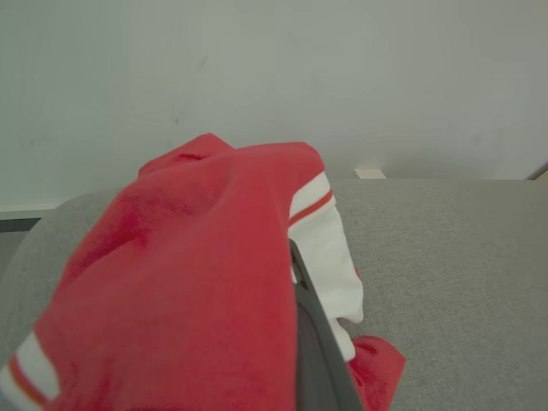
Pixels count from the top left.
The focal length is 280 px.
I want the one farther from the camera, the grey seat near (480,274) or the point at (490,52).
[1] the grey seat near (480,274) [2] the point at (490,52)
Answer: [2] the point at (490,52)
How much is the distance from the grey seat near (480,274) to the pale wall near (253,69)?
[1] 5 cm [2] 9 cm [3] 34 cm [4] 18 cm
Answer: [3] 34 cm
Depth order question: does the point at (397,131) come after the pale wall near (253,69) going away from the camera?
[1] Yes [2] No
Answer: [1] Yes
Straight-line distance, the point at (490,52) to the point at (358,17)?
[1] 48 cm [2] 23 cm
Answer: [2] 23 cm
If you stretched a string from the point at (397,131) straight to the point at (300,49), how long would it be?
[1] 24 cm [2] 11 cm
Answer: [1] 24 cm
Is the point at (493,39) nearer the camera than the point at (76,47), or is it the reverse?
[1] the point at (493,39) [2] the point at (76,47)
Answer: [2] the point at (76,47)
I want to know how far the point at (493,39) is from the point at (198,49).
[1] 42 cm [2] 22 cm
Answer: [1] 42 cm
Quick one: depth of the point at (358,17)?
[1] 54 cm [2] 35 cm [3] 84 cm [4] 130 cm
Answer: [2] 35 cm
